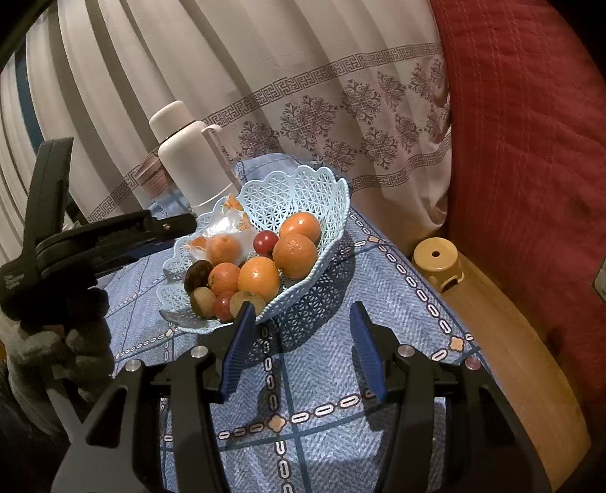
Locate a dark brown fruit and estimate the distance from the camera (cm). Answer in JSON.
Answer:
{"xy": [198, 271], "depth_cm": 21.3}

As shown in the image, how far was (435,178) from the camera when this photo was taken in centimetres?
77.7

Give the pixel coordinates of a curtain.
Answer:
[303, 95]

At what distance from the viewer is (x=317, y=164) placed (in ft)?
1.968

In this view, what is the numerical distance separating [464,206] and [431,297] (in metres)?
0.898

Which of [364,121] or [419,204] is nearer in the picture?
[364,121]

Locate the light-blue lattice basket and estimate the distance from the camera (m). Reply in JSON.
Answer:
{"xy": [303, 186], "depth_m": 0.269}

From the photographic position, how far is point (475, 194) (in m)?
0.710

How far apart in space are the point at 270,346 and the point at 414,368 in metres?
0.130

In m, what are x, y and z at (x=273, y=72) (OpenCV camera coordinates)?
(-0.071, -0.457, 0.475)

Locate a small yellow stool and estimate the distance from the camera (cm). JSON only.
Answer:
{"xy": [438, 262], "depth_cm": 82.6}

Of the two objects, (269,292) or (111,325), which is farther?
(111,325)

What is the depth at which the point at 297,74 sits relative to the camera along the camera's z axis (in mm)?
542

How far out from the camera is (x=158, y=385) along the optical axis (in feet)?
0.199

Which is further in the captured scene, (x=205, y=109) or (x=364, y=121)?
(x=364, y=121)

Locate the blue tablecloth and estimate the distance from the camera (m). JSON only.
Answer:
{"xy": [341, 379], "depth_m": 0.132}

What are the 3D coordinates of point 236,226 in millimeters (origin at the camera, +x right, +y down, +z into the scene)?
(-71, -24, 250)

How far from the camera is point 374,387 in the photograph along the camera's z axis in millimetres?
70

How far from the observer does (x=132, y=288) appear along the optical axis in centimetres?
36.2

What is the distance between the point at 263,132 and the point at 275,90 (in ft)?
0.497

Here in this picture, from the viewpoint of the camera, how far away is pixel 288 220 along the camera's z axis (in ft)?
0.760

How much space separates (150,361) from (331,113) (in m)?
0.750
